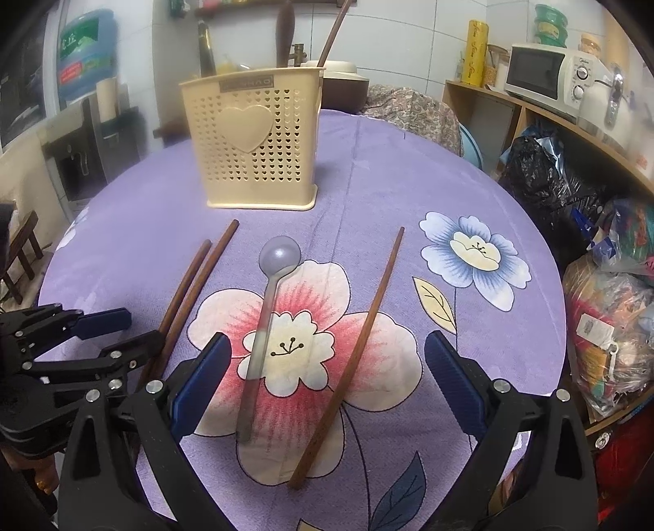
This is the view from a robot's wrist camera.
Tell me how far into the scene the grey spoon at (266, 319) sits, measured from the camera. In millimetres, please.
about 176 mm

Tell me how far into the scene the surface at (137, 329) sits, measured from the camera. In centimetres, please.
about 15.6 cm

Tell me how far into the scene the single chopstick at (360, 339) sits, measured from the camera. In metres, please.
about 0.167 m

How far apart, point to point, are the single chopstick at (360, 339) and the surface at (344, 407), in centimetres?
about 5.0 cm

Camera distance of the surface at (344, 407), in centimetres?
about 13.3 cm

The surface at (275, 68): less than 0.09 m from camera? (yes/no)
no

